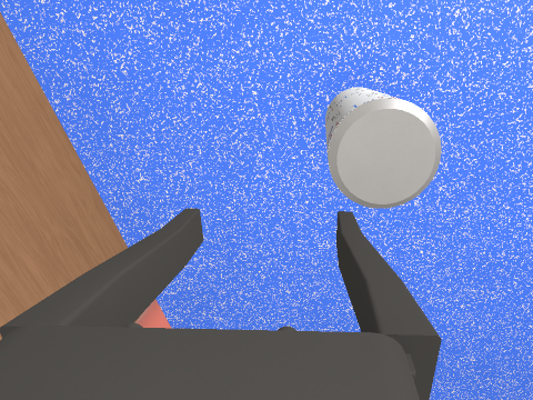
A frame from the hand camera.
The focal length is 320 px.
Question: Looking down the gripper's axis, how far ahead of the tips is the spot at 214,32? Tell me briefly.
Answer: Approximately 137 mm.

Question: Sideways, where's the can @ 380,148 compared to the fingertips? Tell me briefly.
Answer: About 52 mm right, I think.

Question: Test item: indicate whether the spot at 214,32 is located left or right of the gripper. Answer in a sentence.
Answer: For the spot at 214,32, it's left.

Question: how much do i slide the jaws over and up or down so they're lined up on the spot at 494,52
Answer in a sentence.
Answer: Jog 162 mm right and 86 mm up.

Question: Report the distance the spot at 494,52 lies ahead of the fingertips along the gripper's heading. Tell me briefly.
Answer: Still 136 mm.

